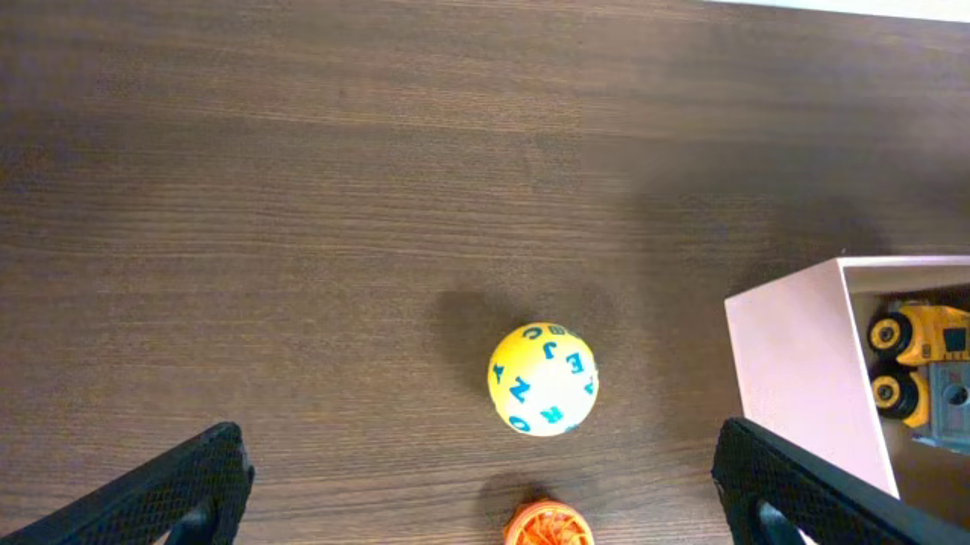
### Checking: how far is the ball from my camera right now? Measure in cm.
27.0 cm

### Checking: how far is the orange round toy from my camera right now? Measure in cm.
28.8 cm

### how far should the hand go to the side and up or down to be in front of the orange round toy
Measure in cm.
right 3.6 cm and down 18.6 cm

